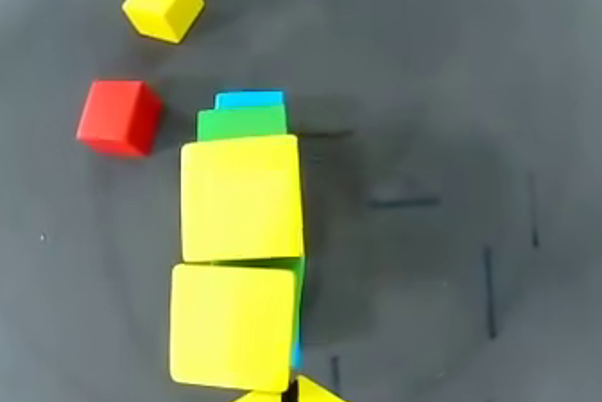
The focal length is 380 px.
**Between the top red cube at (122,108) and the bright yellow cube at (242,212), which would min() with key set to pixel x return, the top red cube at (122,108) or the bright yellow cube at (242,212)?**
The top red cube

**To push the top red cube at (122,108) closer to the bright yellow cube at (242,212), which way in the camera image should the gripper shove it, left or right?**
Right

